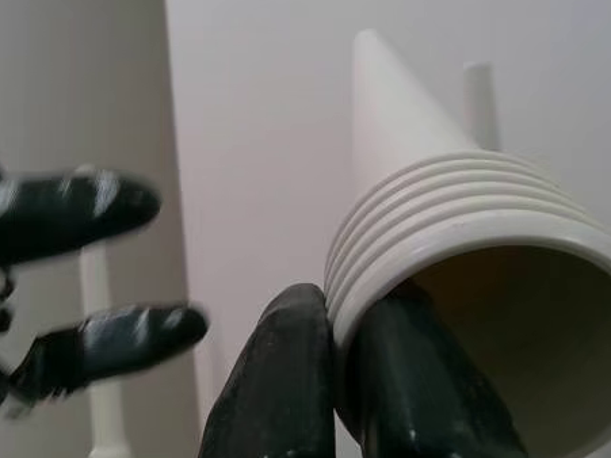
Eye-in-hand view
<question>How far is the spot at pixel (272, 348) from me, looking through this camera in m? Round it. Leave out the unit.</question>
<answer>0.07</answer>
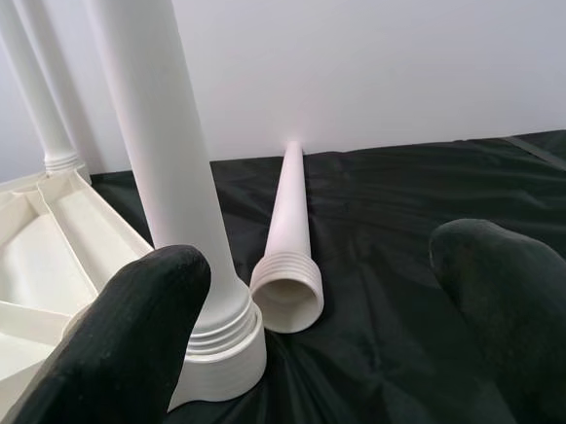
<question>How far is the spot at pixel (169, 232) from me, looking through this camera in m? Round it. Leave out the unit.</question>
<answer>0.19</answer>
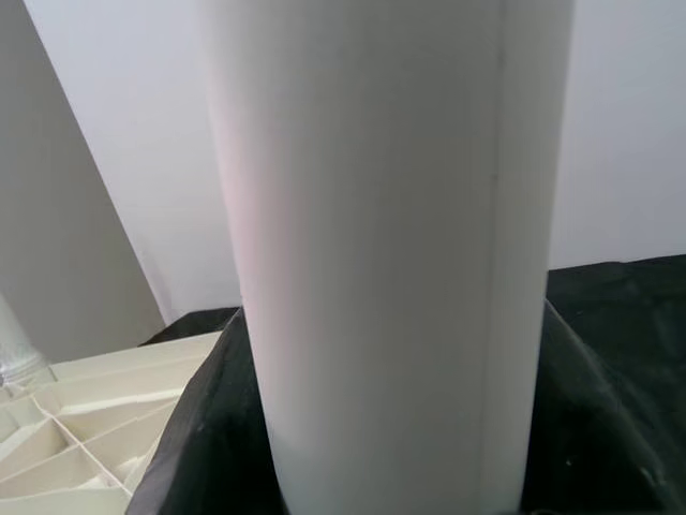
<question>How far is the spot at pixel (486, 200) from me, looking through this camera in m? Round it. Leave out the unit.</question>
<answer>0.05</answer>
